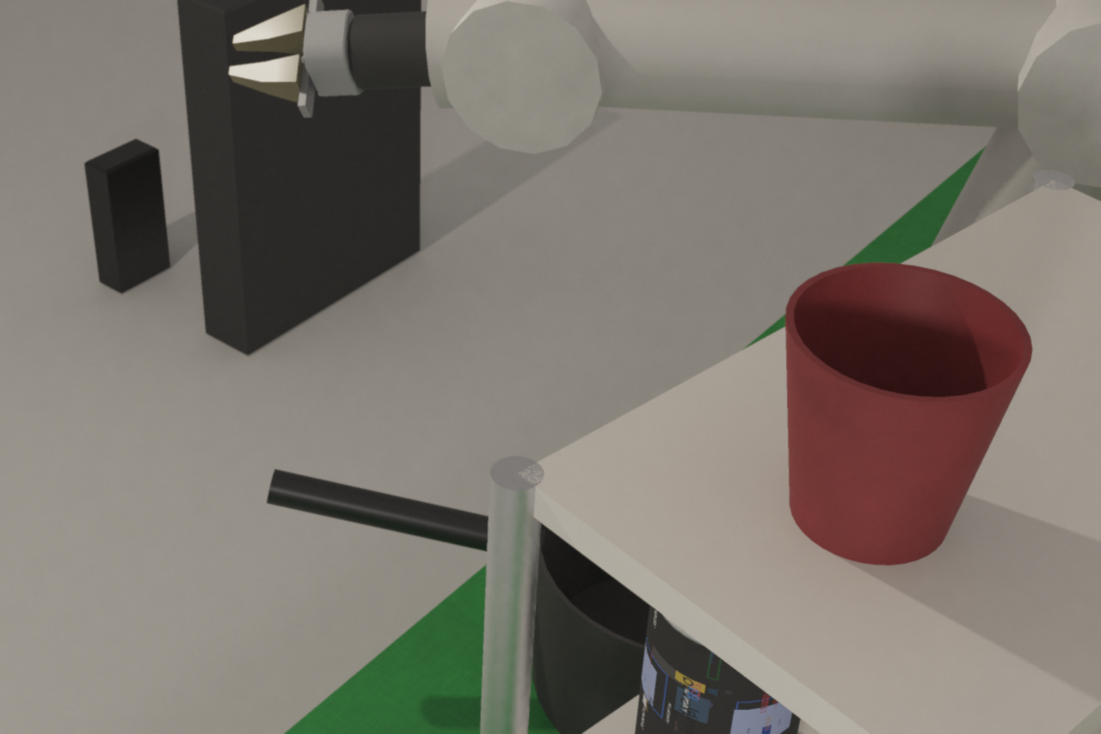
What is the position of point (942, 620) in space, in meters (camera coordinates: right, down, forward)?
(0.140, 0.091, 0.595)

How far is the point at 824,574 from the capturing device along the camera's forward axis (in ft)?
2.007

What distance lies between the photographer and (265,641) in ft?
6.421

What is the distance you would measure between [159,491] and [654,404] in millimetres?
1581

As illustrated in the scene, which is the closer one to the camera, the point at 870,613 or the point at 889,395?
the point at 889,395

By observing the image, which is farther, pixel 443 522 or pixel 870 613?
pixel 443 522

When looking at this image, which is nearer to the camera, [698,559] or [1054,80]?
[698,559]

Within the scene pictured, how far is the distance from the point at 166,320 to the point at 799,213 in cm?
107.3

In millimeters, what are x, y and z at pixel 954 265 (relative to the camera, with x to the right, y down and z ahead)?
(192, -49, 792)

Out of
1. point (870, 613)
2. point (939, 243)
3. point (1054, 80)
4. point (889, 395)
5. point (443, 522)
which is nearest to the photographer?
point (889, 395)

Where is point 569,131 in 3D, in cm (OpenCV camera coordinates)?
(1.2, -15.1, 106.8)

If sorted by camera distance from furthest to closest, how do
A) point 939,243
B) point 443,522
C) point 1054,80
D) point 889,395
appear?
point 443,522 > point 1054,80 > point 939,243 > point 889,395

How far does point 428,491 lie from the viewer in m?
2.193

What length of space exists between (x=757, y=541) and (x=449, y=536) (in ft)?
1.412

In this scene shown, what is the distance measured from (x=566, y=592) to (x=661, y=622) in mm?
432

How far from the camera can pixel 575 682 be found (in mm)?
1014

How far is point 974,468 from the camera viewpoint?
1.958 feet

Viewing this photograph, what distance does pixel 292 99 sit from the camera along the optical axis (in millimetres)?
1124

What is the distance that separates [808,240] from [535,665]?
179.0cm

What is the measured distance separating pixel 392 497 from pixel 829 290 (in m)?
0.470

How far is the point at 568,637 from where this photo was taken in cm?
99.9

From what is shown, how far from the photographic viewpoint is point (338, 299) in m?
2.538

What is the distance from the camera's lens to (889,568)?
0.616 meters
